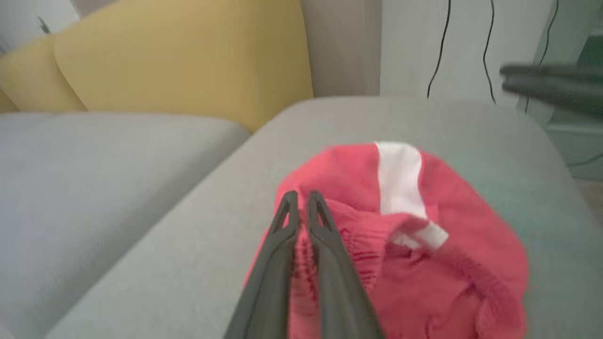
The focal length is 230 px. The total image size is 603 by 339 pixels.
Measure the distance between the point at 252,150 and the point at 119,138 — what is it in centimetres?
44.1

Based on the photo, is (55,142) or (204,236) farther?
(55,142)

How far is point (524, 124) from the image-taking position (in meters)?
0.338

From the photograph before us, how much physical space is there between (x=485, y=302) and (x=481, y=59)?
98.1 cm

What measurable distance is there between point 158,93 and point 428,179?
2.978 feet

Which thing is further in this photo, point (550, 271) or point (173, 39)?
point (173, 39)

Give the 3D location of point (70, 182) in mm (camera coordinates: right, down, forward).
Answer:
(-472, 6, 449)

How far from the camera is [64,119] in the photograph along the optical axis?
3.011ft

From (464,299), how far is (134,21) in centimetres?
96.6

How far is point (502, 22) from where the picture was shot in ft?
2.341

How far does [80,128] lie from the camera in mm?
741

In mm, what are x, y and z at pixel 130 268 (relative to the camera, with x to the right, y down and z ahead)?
(-191, 99, 249)

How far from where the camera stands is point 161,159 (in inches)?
18.83

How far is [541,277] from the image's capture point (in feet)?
0.558

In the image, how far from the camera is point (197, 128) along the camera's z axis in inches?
22.80

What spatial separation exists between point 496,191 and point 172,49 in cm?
79.6

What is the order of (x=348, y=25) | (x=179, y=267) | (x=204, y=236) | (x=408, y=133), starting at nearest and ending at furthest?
1. (x=179, y=267)
2. (x=204, y=236)
3. (x=408, y=133)
4. (x=348, y=25)

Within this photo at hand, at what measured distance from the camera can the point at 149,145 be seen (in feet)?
1.727

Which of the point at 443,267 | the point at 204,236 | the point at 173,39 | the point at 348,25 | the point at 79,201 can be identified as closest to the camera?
the point at 443,267

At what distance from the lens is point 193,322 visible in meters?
0.180

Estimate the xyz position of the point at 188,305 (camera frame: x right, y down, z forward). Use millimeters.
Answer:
(-96, 108, 192)

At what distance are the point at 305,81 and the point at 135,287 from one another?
68.4 cm

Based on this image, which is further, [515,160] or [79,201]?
[79,201]
